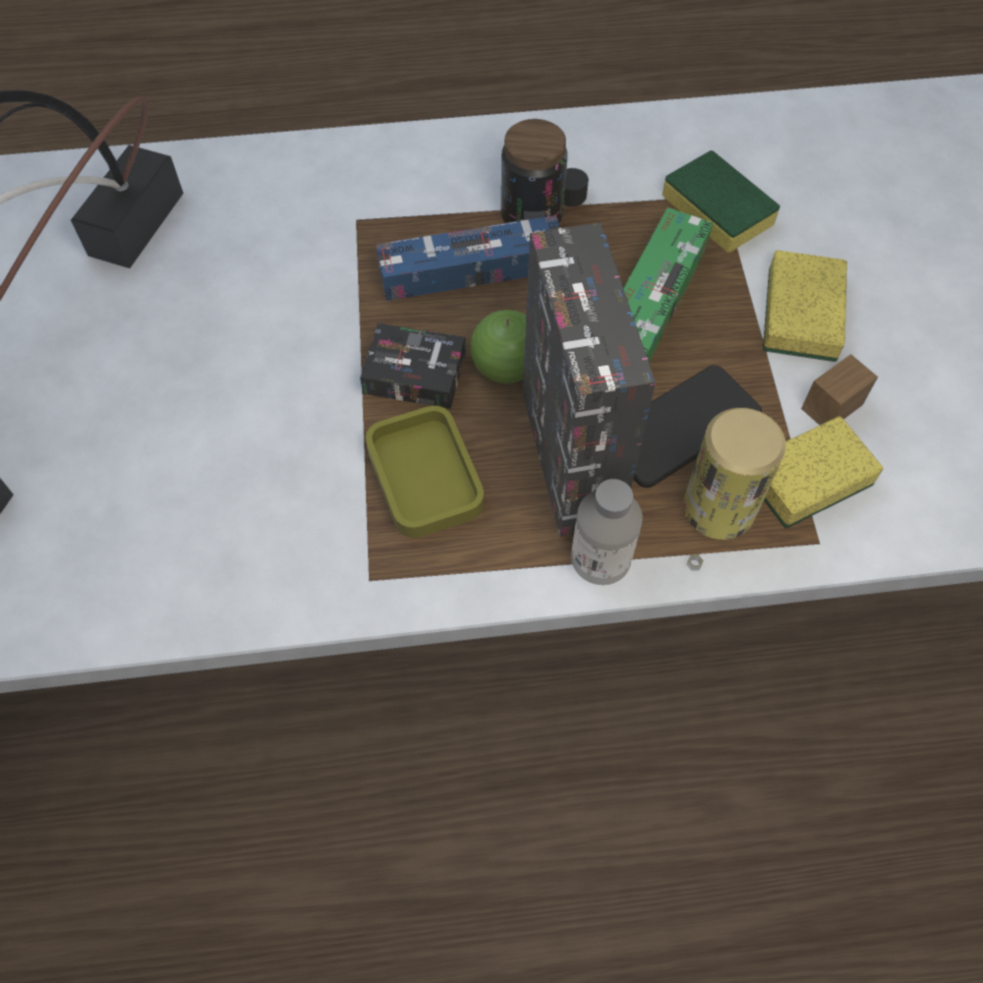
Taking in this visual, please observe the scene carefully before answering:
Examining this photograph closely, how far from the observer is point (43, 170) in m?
1.179

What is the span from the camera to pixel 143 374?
1.037 m

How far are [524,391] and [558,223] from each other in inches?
8.04

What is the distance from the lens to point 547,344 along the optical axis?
84.1cm

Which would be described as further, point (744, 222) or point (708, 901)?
point (708, 901)

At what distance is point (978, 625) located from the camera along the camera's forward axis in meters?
1.746

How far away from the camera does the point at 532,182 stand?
3.470 ft

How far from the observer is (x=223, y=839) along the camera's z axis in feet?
5.151

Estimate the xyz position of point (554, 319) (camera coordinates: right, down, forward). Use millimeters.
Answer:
(48, -130, 790)

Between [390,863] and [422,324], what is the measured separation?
87.8 centimetres

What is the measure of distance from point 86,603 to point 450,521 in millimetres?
327

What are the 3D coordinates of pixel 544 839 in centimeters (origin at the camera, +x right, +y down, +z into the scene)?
(7.9, 52.7, 157.1)

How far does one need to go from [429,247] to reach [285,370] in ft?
0.640

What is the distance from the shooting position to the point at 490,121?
1.221m

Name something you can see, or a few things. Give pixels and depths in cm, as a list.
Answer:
- sponge (821, 472): 94.4 cm
- jar (533, 171): 105.1 cm

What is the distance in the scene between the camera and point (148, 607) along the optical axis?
2.987ft

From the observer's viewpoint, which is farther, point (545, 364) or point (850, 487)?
point (850, 487)

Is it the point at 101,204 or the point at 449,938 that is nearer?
the point at 101,204
